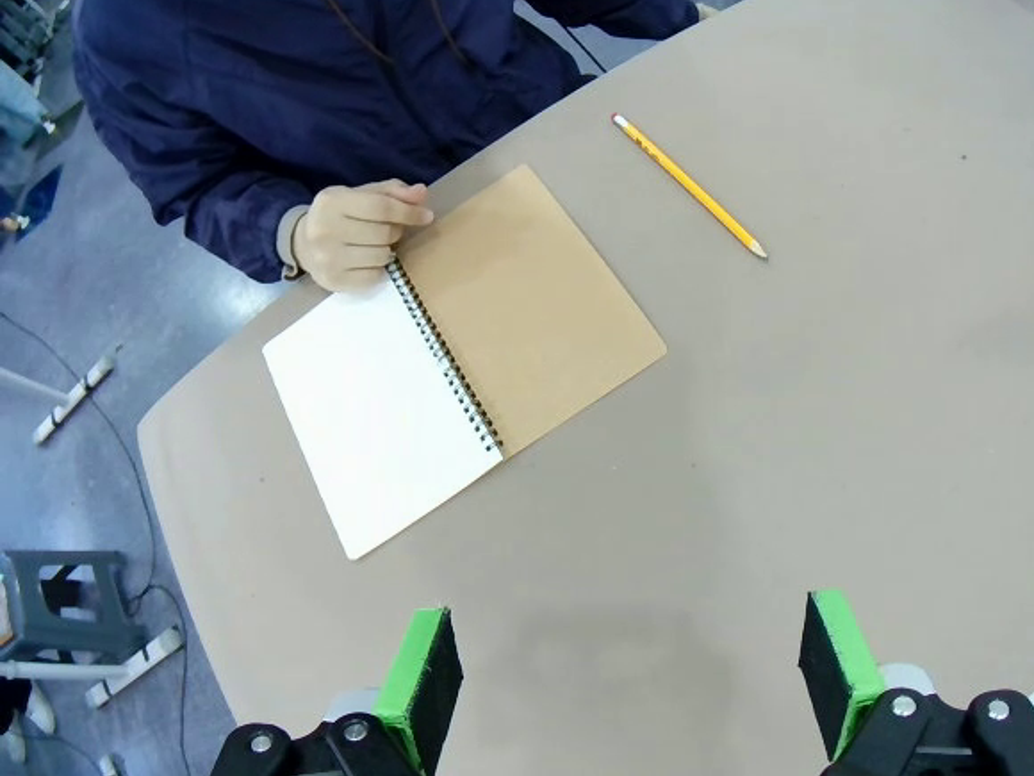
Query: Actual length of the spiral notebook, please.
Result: 0.275m
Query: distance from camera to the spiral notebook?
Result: 0.470m
